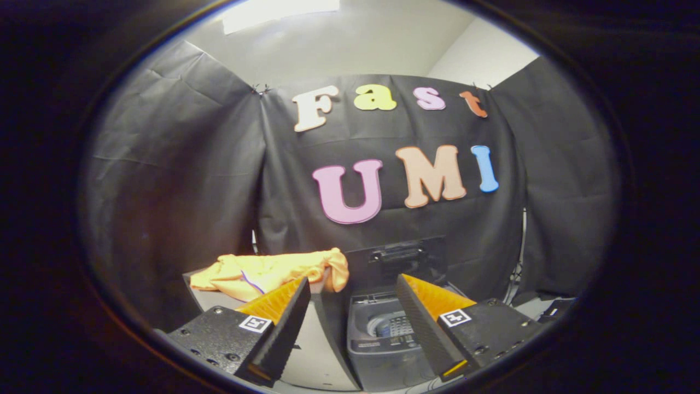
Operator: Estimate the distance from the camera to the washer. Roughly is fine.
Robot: 36 centimeters
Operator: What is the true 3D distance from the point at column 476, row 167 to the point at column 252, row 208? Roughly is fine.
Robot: 113 centimeters
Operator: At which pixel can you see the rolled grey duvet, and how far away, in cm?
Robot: Can't see any rolled grey duvet
